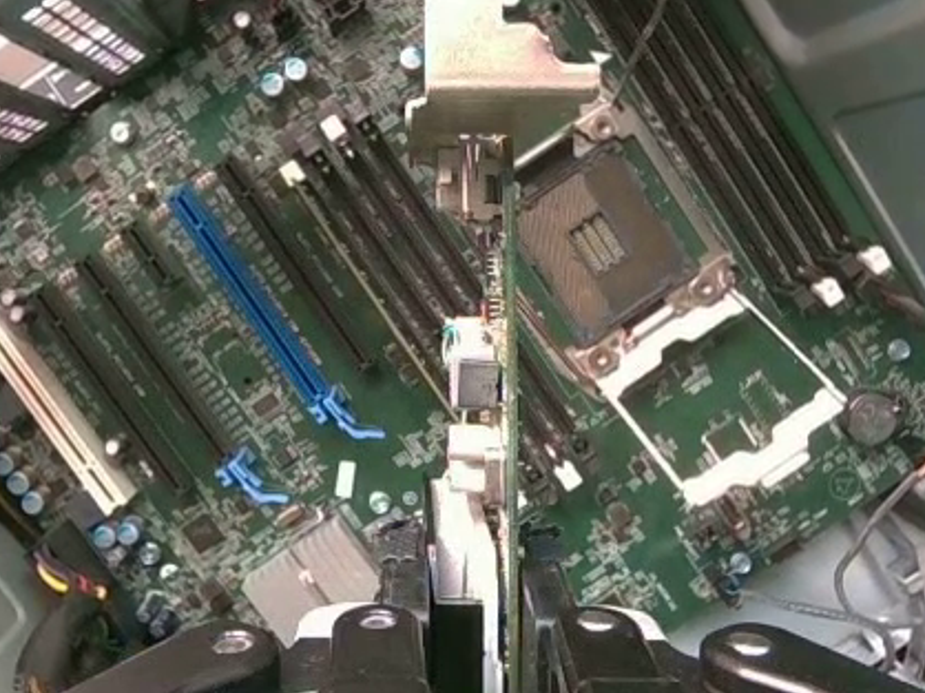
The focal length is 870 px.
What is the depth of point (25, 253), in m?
0.32
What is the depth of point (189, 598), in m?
0.33
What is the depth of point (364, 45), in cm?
31.3
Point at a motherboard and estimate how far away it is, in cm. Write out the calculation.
Location: (193, 304)
Edges: (93, 546), (767, 58)
Size in the image = √((767 - 93)² + (546 - 58)²) = 832 px
True size ≈ 30.6 cm
Distance from the camera = focal length · true size / size in the image = 870 · 30.6 / 832 = 32.0 cm
